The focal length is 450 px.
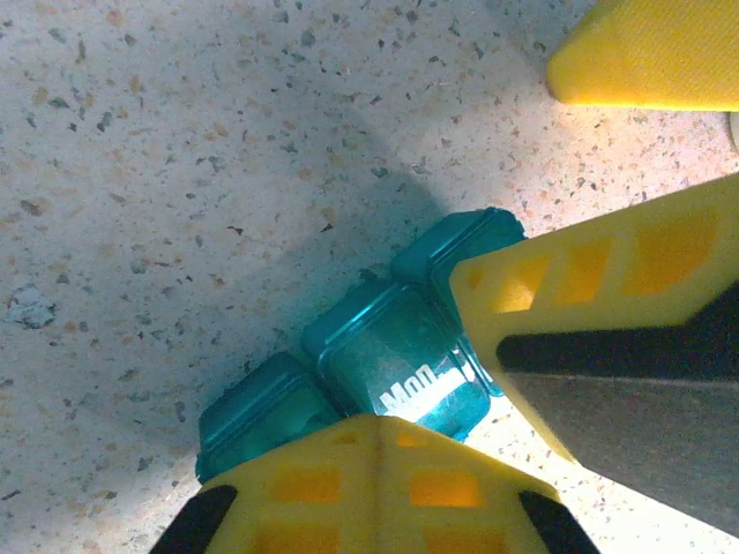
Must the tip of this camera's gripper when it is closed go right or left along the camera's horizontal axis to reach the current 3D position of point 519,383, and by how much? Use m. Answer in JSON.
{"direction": "right", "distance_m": 0.019}

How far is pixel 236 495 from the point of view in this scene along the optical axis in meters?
0.06

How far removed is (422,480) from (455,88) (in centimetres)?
9.9

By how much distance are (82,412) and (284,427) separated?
0.04 metres

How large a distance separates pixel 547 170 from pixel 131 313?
11.9 centimetres

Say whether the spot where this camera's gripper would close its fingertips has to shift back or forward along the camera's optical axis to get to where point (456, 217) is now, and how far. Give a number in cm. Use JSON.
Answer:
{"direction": "forward", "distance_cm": 2.0}

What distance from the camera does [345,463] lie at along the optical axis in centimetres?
7.0

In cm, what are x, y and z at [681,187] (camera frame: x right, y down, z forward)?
(11.2, -3.2, 15.9)

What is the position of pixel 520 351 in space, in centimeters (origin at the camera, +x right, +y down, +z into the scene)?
(2.1, 1.0, 6.1)

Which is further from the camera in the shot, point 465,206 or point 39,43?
point 465,206

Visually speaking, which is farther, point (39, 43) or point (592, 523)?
point (592, 523)

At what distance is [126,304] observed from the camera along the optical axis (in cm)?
9.6

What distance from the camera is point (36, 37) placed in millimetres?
86

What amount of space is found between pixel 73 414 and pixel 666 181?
0.19 metres

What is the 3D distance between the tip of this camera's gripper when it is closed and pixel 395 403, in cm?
0.9

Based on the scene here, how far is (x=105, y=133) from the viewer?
9.1 cm

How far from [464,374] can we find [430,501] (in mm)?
37

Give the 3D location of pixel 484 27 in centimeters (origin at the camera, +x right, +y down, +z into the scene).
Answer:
(3.2, -6.9, 12.3)

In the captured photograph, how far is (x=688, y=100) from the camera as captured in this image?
0.12 metres

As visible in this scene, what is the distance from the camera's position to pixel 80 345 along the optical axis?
9.3 centimetres

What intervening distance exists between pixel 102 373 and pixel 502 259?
0.280 feet

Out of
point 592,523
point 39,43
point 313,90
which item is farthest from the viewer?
point 592,523

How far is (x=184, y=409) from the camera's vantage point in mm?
102

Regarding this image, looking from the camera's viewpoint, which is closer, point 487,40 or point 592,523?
point 487,40

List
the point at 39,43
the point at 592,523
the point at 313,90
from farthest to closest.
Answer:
the point at 592,523, the point at 313,90, the point at 39,43

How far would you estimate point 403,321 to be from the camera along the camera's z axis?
3.74 inches

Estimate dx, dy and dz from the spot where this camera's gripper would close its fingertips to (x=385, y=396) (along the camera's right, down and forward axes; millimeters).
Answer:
(2, -9, 1)
